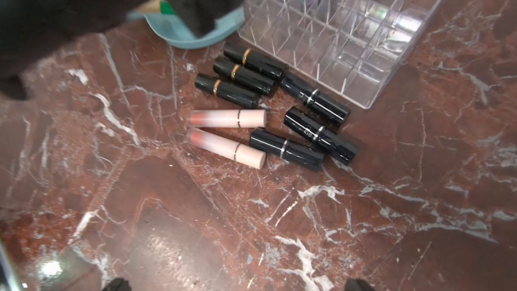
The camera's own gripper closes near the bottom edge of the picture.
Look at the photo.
(1) Which way should I jog the tool to line it up with the organizer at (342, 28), left or right?
1. left
2. right
Solution: 2.
(2) Teleop check — nudging the hand 4.2 inches forward, would it still be short of the organizer?
1. No
2. Yes
Solution: 2.
(3) in gripper frame, up/down to the organizer?
1. 3.3 inches down
2. 3.3 inches up
Solution: 2.
